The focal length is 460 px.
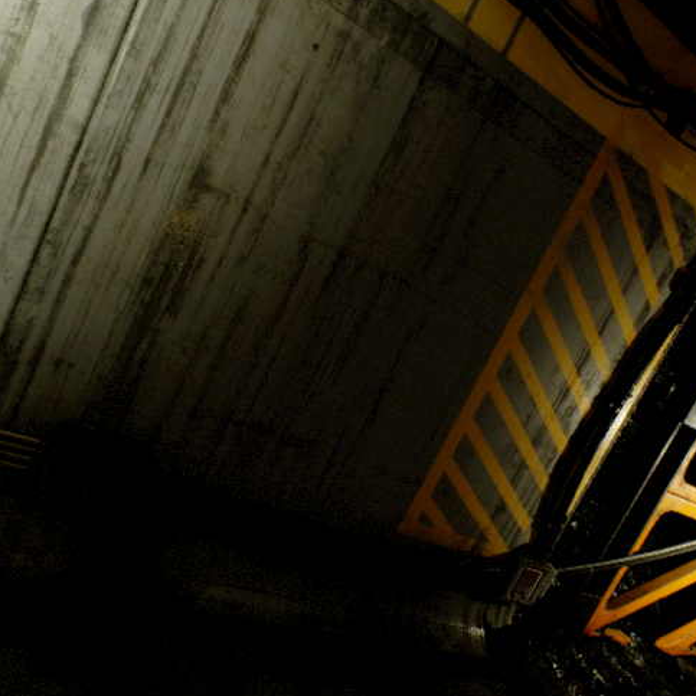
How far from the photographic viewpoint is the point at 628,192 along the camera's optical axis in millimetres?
4540

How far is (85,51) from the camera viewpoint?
9.79 ft

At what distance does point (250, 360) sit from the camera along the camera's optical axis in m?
3.95

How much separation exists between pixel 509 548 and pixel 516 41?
5.24m

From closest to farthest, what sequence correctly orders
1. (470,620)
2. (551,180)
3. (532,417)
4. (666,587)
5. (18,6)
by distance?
(18,6) → (551,180) → (532,417) → (470,620) → (666,587)

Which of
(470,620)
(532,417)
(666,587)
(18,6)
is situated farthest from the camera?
(666,587)

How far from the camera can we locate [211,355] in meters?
3.84

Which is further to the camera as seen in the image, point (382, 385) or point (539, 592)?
point (539, 592)

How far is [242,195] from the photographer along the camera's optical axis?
3.53m

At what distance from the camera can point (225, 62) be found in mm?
3231

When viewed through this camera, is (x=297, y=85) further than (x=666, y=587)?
No

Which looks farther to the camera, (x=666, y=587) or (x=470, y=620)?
(x=666, y=587)

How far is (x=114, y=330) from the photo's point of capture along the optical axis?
3570 mm

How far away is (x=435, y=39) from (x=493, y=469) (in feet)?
13.7

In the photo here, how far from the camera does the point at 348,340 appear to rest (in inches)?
164

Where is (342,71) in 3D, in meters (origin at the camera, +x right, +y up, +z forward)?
(-0.04, 2.14, 3.47)

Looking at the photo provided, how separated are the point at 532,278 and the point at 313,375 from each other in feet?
7.69

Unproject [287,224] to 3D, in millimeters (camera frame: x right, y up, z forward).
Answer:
(-490, 1010, 3697)

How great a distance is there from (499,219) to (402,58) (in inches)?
63.7

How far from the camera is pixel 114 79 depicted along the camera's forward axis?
3.08m

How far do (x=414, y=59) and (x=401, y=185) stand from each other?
97 cm

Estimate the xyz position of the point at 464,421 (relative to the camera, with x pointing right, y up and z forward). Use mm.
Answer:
(1202, -749, 4794)

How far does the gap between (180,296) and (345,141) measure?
1802 mm
